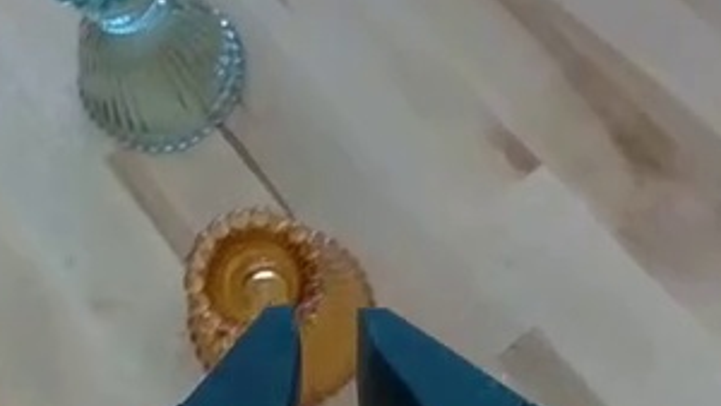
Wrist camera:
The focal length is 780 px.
From the camera, how far is the spot at [70, 359]? Give it in centimetres. Answer in a sentence. The range from the camera to the spot at [70, 359] is 28.5 centimeters.
How far does the camera sit from the spot at [212, 258]? Give it in centimetres. Answer in a sentence. The spot at [212, 258] appears at a camera distance of 20.7 centimeters.
Distance of the spot at [553, 255] from the lens? Give it in centimetres. Answer in a sentence. Judging by eye, the spot at [553, 255] is 30.0 centimeters from the camera.
Who's closer to the camera, the spot at [623, 402] or the spot at [246, 260]? Answer in a sentence. Looking at the spot at [623, 402] and the spot at [246, 260], what sits nearer the lens is the spot at [246, 260].
Please tell me the depth of the spot at [323, 44] as seen from the camera. Give it in centimetres. Tell me briefly. The scene depth at the spot at [323, 44] is 32.0 centimeters.
I need the actual distance from the spot at [323, 44] to the spot at [246, 260], not the on-screen one. Give it in centimetres. Reply in plain English. Straight-line distance, the spot at [323, 44] to the spot at [246, 260]: 13.8 centimeters.
Tell me how far it is between the spot at [623, 402] and the spot at [70, 359]. Give it in centimetres. Answer in a sentence. The estimated distance from the spot at [70, 359] to the spot at [623, 402] is 20.3 centimeters.
